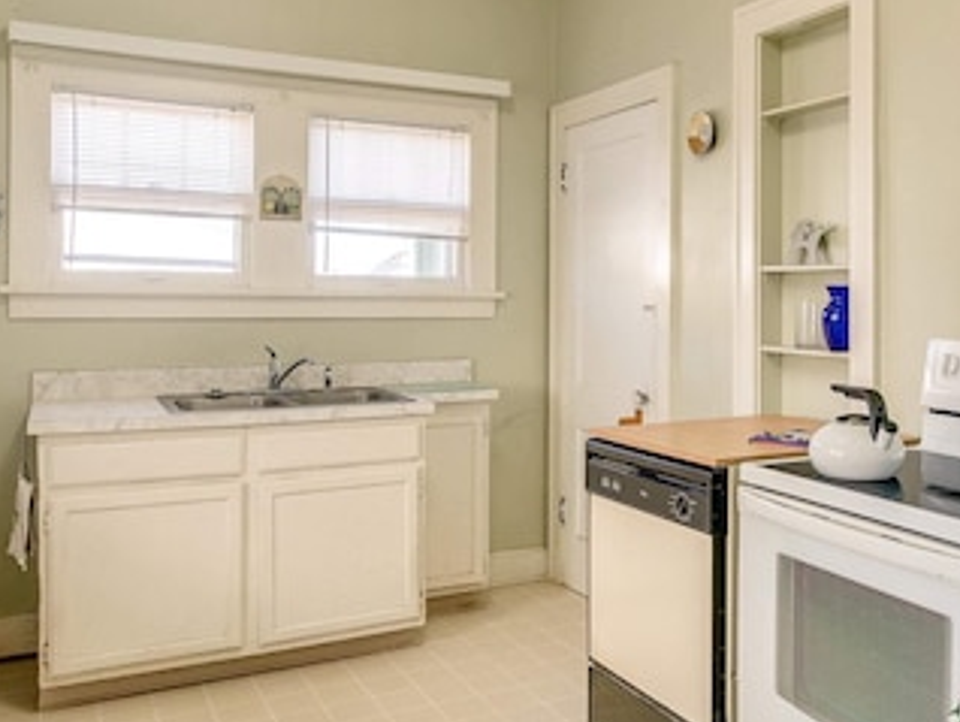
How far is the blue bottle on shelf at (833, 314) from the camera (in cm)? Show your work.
Opposite edges: (835, 284), (835, 352)
True size ≈ 20.8 cm
Size in pixels = 352 - 284 = 68 px
Focal length ≈ 1050 px
Distance from the camera = focal length · true size / size in pixels = 1050 · 20.8 / 68 = 321.2 cm
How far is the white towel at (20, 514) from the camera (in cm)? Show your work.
Opposite edges: (23, 470), (16, 565)
True size ≈ 30.5 cm
Size in pixels = √((23 - 16)² + (565 - 470)²) = 95 px
Distance from the camera = focal length · true size / size in pixels = 1050 · 30.5 / 95 = 337.1 cm
